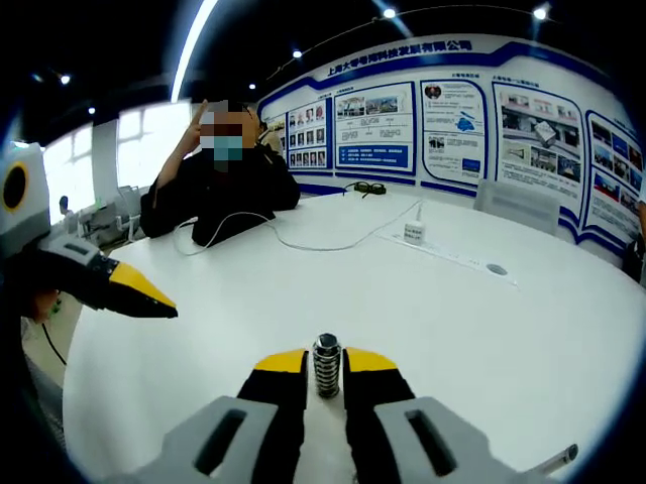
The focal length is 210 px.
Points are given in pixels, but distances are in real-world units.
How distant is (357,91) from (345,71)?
422 millimetres

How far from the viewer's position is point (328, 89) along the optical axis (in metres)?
2.381

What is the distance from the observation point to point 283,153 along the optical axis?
3.581 meters

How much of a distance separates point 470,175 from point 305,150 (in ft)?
8.098

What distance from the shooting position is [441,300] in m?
0.218

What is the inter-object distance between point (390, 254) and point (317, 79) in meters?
3.334

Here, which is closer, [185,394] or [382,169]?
[185,394]

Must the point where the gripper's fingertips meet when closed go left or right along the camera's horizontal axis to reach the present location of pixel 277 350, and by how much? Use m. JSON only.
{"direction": "left", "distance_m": 0.046}

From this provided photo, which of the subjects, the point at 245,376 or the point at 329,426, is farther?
the point at 245,376

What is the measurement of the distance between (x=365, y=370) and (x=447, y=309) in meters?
0.173

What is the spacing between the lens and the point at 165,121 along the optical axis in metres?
2.707

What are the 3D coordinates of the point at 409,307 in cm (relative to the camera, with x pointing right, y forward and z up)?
(9.0, 21.3, -6.3)

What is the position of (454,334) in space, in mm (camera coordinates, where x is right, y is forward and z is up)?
(124, 168, -83)

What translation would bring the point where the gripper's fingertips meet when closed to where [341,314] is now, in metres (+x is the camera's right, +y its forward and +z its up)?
(0.011, 0.083, -0.004)

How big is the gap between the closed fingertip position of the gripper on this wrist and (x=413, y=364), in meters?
0.076

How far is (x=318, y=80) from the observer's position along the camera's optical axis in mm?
2442

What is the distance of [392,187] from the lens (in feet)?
7.428

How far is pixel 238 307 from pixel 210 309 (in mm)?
35

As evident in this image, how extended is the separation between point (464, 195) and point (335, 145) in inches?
70.60

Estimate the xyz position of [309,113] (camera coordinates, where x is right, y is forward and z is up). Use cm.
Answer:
(-26.9, 279.2, 210.4)

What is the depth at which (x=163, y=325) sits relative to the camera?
17.2 centimetres

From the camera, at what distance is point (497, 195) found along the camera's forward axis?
68.7 centimetres

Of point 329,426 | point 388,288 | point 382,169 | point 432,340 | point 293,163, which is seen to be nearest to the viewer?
point 329,426

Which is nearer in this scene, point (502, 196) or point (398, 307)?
point (398, 307)

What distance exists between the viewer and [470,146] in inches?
56.71

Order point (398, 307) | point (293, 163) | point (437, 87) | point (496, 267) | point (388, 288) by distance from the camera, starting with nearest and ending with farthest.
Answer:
point (398, 307) → point (388, 288) → point (496, 267) → point (437, 87) → point (293, 163)

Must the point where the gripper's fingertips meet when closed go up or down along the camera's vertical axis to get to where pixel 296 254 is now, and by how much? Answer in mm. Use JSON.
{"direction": "up", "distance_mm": 53}
